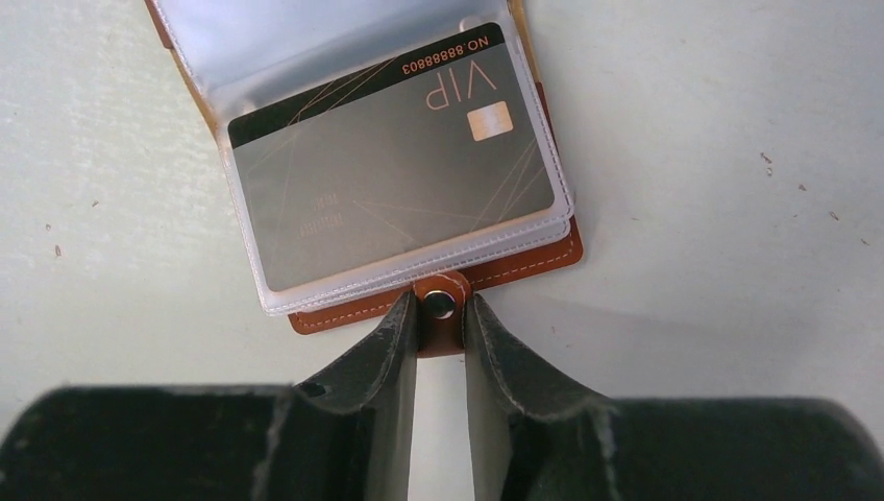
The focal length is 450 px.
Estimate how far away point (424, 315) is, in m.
0.14
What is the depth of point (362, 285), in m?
0.13
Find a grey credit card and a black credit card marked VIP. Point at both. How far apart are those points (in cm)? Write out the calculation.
Grey credit card: at (391, 162), depth ≈ 12.6 cm
Black credit card marked VIP: at (462, 46), depth ≈ 12.2 cm
Gap in the image plane ≈ 3.7 cm
Depth gap = 12.6 - 12.2 = 0.4 cm
Straight-line distance = √(gap in the image plane² + depth gap²) = √(3.7² + 0.4²) = 3.7 cm
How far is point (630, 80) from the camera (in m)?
0.14
